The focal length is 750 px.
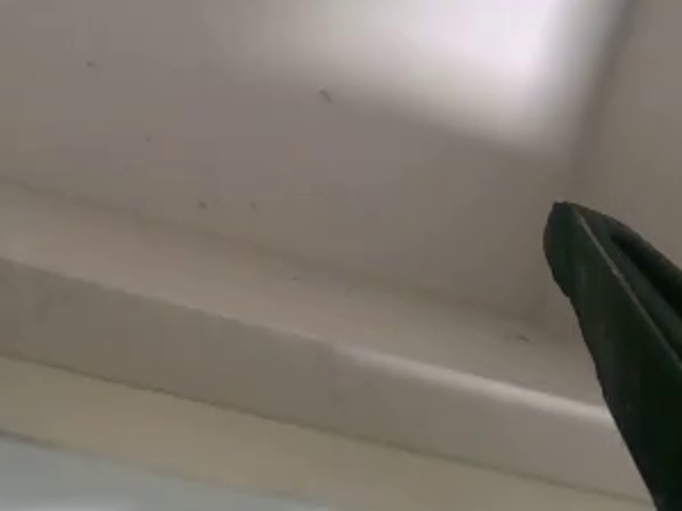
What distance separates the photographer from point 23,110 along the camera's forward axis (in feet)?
0.82

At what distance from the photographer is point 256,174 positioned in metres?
0.28

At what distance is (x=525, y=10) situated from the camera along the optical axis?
0.944 ft

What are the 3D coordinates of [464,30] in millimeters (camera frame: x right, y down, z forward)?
(44, -82, 283)

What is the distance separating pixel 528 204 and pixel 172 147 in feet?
0.45

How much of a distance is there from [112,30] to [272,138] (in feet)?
0.22

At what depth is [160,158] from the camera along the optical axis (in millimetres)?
264

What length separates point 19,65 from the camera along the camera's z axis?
0.805 feet

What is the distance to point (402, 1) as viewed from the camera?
0.28 metres

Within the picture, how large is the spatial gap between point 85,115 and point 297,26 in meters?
0.08

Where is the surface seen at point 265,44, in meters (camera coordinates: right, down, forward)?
(-0.027, -0.076, 0.267)

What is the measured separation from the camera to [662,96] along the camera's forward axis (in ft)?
0.86

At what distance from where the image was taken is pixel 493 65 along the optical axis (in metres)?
0.29

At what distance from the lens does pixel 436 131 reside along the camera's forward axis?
0.947 feet

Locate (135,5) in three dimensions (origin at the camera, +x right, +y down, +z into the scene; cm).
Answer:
(-7.2, -8.7, 25.2)

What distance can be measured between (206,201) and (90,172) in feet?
0.14
